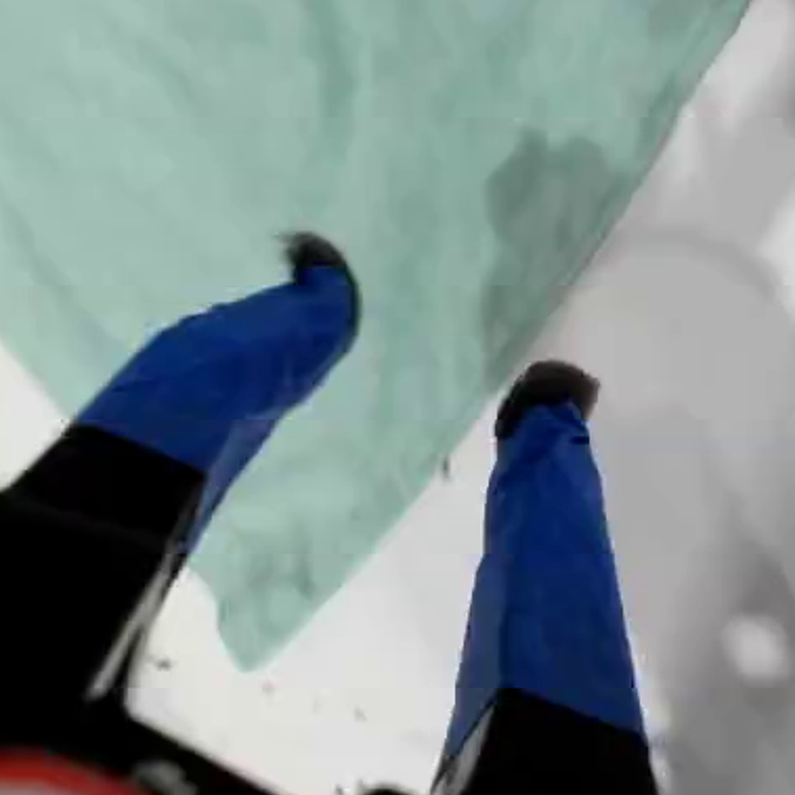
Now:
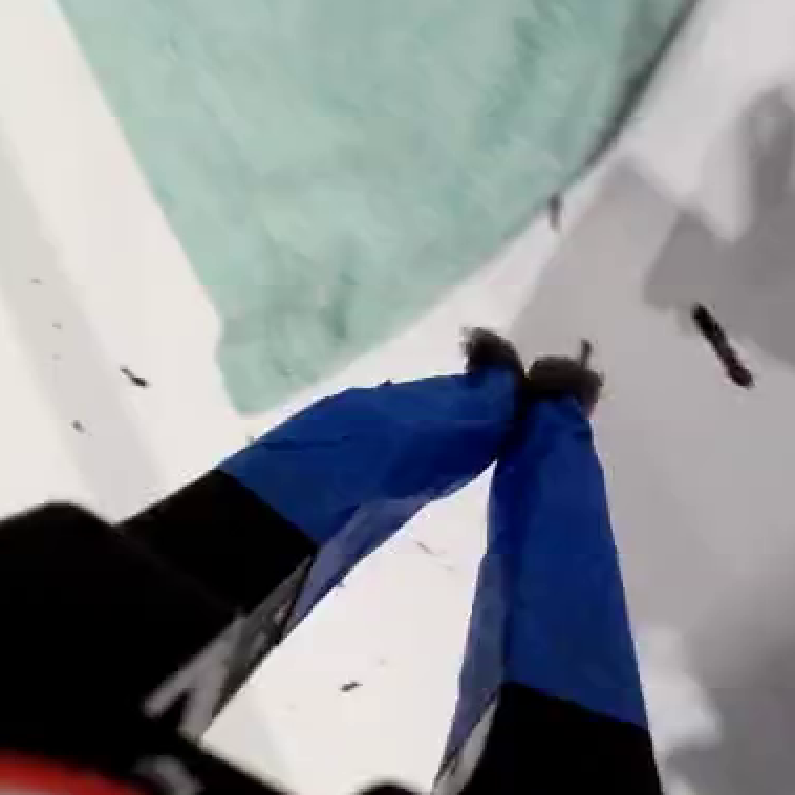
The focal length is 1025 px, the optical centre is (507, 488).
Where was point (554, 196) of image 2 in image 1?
[444, 459]
